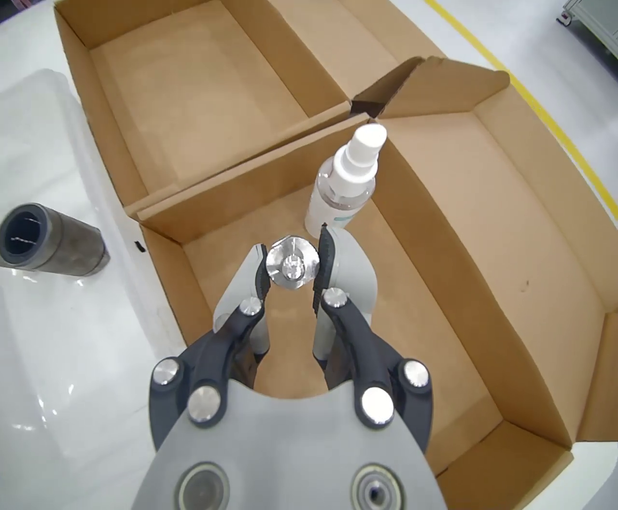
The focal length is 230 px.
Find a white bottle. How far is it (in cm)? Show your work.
Pixel: (344, 186)
Edge pixels: (318, 172), (374, 189)
Size in the image = sqrt((374 - 318)**2 + (189 - 172)**2) = 59 px
True size ~ 3.8 cm
Depth = focal length * true size / size in the image = 230 * 3.8 / 59 = 14.8 cm
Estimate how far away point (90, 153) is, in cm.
15.3
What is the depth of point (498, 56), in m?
1.27
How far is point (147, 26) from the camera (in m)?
0.30
